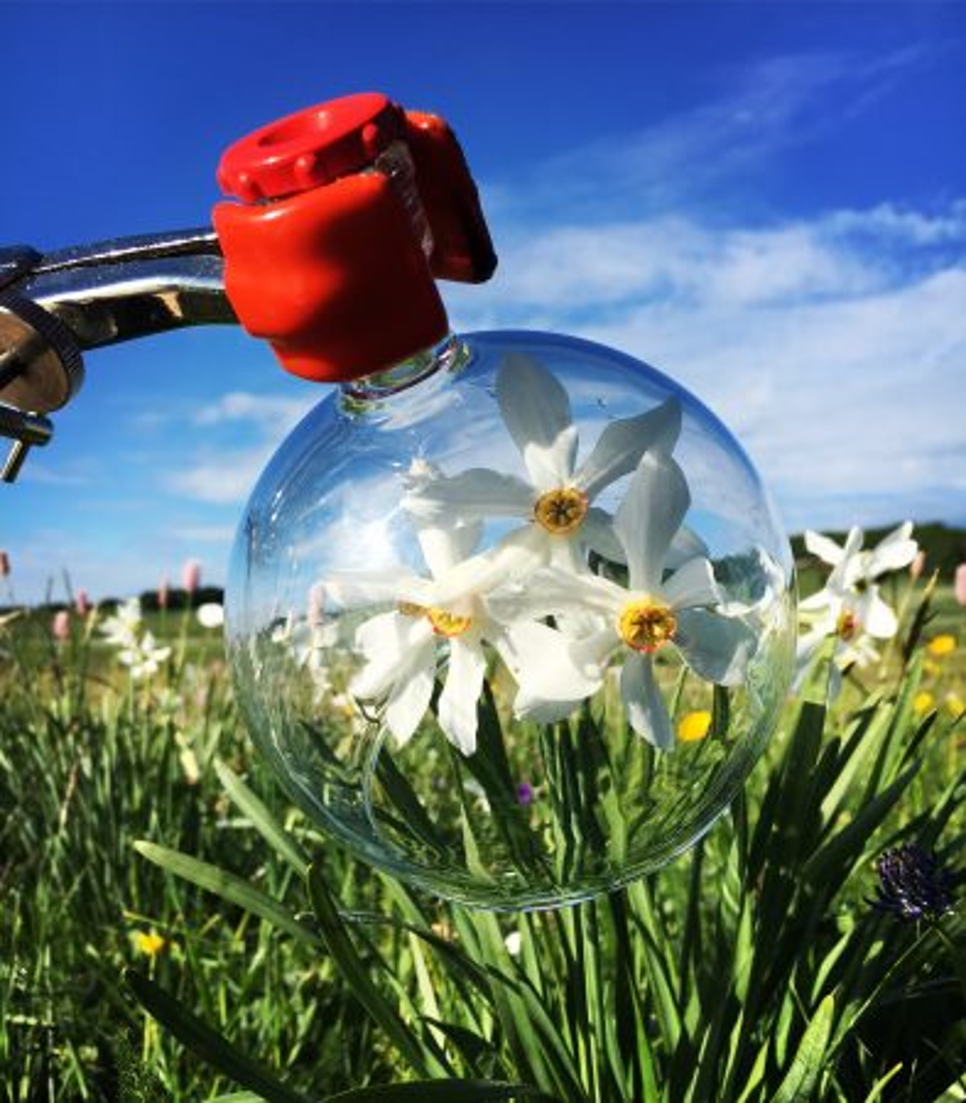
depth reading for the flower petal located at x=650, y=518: 0.352 m
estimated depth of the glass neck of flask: 0.385 m
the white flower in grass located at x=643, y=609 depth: 0.351 m
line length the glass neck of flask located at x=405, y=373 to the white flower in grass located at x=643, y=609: 0.072 m
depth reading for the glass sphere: 0.348 m
